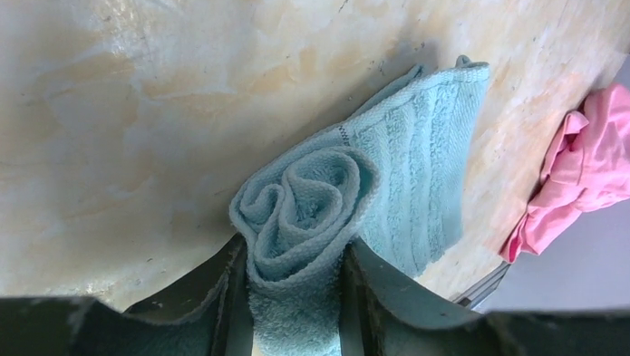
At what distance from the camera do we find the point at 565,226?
0.596m

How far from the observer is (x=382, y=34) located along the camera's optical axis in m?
0.151

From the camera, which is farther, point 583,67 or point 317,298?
point 583,67

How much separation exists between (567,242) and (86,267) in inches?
29.45

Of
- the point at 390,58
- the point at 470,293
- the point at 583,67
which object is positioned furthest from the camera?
the point at 470,293

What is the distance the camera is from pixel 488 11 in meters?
0.202

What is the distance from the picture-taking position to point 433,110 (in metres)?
0.174

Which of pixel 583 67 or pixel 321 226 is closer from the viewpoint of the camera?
pixel 321 226

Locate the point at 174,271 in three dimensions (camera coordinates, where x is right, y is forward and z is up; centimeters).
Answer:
(-4.8, 13.2, -3.2)

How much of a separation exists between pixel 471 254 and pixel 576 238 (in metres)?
0.310

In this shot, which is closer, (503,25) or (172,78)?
(172,78)

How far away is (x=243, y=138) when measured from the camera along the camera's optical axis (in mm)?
125

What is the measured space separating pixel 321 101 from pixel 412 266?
0.137 metres

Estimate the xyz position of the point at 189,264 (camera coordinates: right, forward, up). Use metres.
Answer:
(-0.044, 0.135, -0.030)

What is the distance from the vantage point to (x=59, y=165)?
8.8cm

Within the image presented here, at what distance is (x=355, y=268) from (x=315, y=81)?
6.9 centimetres

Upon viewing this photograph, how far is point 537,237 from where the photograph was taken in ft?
2.008

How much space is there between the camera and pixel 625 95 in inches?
18.54

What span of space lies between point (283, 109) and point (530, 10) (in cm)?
19.4

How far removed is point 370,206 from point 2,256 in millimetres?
104

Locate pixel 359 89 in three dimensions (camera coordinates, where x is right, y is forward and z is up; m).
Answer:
(0.017, 0.157, 0.035)

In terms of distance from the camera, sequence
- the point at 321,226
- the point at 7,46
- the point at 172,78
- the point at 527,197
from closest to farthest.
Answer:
the point at 7,46 < the point at 172,78 < the point at 321,226 < the point at 527,197

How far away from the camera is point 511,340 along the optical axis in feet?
0.108
